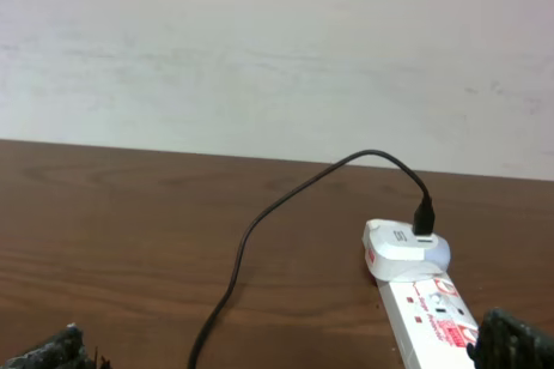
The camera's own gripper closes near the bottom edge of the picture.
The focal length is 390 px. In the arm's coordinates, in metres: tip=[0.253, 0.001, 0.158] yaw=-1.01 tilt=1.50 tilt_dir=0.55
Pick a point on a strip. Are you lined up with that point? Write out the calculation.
Strip: at (434, 336)
Going straight down, the gripper lands: below the image
Error right in the image ≈ 0.135 m
Error up in the image ≈ 0.145 m
Image right, in the arm's axes = (cos(yaw), sin(yaw)) = (cos(-1.01), sin(-1.01)) = (0.532, -0.847)
Image up, in the arm's axes = (-sin(yaw), cos(yaw)) = (0.847, 0.532)
Move = error right * image right + error up * image up = 0.135 * (0.532, -0.847) + 0.145 * (0.847, 0.532) = (0.195, -0.037) m
New position = tip + move = (0.253, 0.001) + (0.195, -0.037) = (0.448, -0.036) m
Distance to move = sqrt(0.195^2 + (-0.037)^2) = 0.198 m
Lined up (within 0.02 m)? 0.198 >= 0.02, so no
